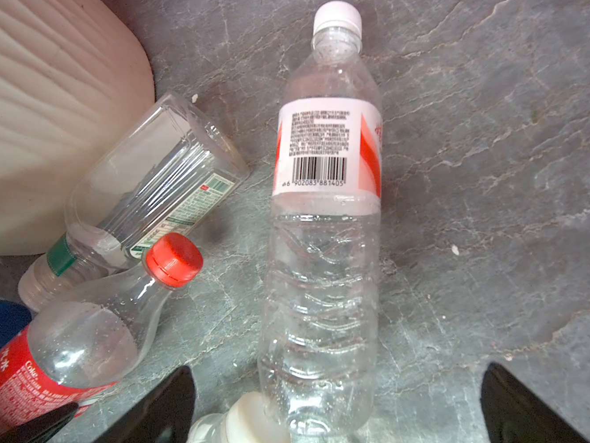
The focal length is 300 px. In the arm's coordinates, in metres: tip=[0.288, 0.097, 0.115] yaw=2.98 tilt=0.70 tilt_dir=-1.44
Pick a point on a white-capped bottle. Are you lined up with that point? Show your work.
White-capped bottle: at (236, 442)
Where the gripper would land if it went straight down: (358, 344)
Error right in the image ≈ -0.064 m
Error up in the image ≈ -0.047 m
Image right, in the arm's axes = (cos(yaw), sin(yaw)) = (cos(2.98), sin(2.98)) = (-0.987, 0.161)
Image up, in the arm's axes = (-sin(yaw), cos(yaw)) = (-0.161, -0.987)
Move = error right × image right + error up × image up = -0.064 × (-0.987, 0.161) + (-0.047) × (-0.161, -0.987) = (0.071, 0.036) m
Target = tip + move = (0.288, 0.097) + (0.071, 0.036) = (0.359, 0.133) m
Distance to move = √(0.071² + 0.036²) = 0.080 m
Lined up (within 0.02 m)? 0.080 ≥ 0.02, so no
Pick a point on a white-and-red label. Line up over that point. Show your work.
White-and-red label: at (327, 148)
Where the gripper would land if it went straight down: (358, 344)
Error right in the image ≈ -0.011 m
Error up in the image ≈ 0.092 m
Image right, in the arm's axes = (cos(yaw), sin(yaw)) = (cos(2.98), sin(2.98)) = (-0.987, 0.161)
Image up, in the arm's axes = (-sin(yaw), cos(yaw)) = (-0.161, -0.987)
Move = error right × image right + error up × image up = -0.011 × (-0.987, 0.161) + 0.092 × (-0.161, -0.987) = (-0.004, -0.093) m
Target = tip + move = (0.288, 0.097) + (-0.004, -0.093) = (0.284, 0.004) m
Distance to move = √((-0.004)² + (-0.093)²) = 0.093 m
Lined up before moving (within 0.02 m)? 0.093 ≥ 0.02, so no
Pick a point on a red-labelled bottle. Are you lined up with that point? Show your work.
Red-labelled bottle: at (52, 369)
Where the gripper would land if it went straight down: (358, 344)
Error right in the image ≈ -0.159 m
Error up in the image ≈ -0.013 m
Image right, in the arm's axes = (cos(yaw), sin(yaw)) = (cos(2.98), sin(2.98)) = (-0.987, 0.161)
Image up, in the arm's axes = (-sin(yaw), cos(yaw)) = (-0.161, -0.987)
Move = error right × image right + error up × image up = -0.159 × (-0.987, 0.161) + (-0.013) × (-0.161, -0.987) = (0.159, -0.013) m
Target = tip + move = (0.288, 0.097) + (0.159, -0.013) = (0.447, 0.084) m
Distance to move = √(0.159² + (-0.013)²) = 0.160 m
Lined up (within 0.02 m)? 0.160 ≥ 0.02, so no
